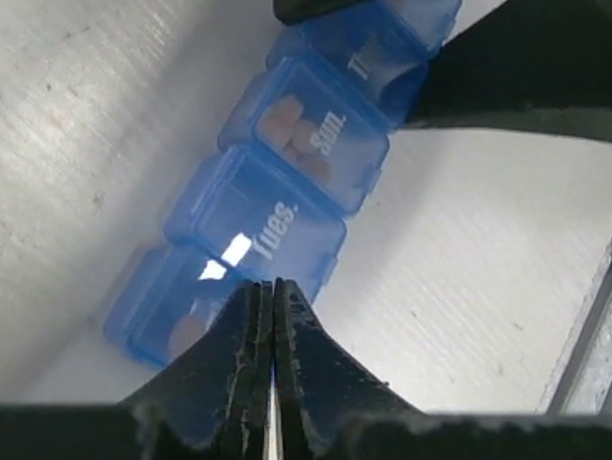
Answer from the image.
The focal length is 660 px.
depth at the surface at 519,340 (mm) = 243
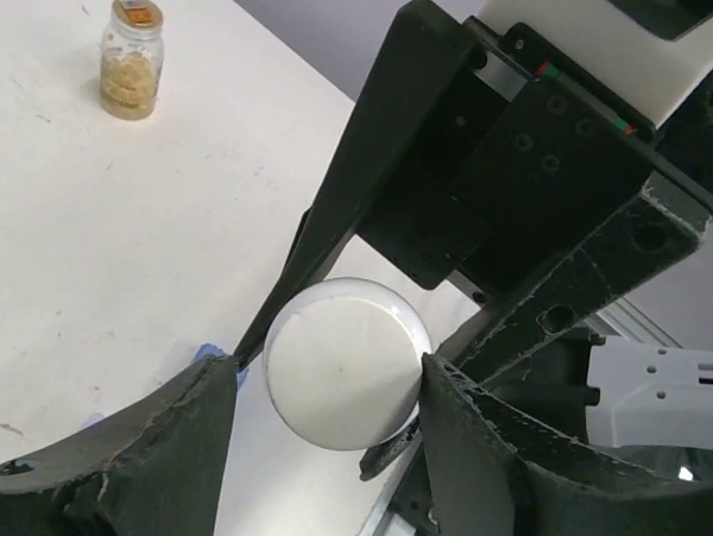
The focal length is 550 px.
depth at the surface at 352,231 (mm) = 188
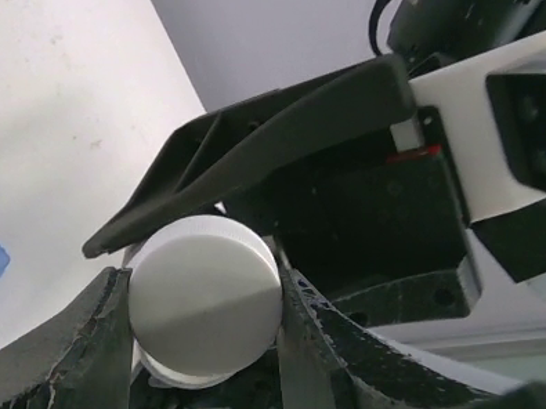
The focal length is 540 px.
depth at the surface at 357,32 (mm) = 609
